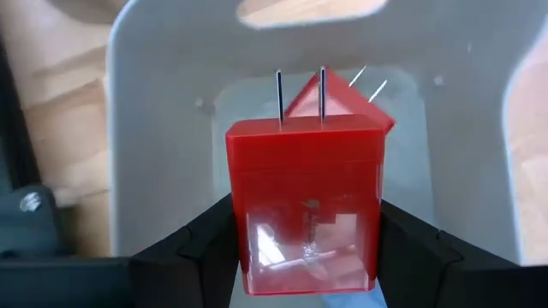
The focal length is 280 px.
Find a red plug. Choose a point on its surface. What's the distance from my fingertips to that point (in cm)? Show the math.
Where the fingertips would meet: pixel (302, 205), depth ≈ 11.0 cm
Red plug: pixel (305, 161), depth ≈ 7.6 cm
Ahead = object depth - fingertip depth = 7.6 - 11.0 = -3.4 cm
Right of the fingertips ≈ -0.2 cm
Down from the fingertips ≈ -1.8 cm
Total distance = √(ahead² + right² + down²) = √((-3.4)² + (-0.2)² + (-1.8)²) = 3.9 cm
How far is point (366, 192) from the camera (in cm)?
7.8
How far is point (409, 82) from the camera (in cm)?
16.0
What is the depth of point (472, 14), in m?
0.103
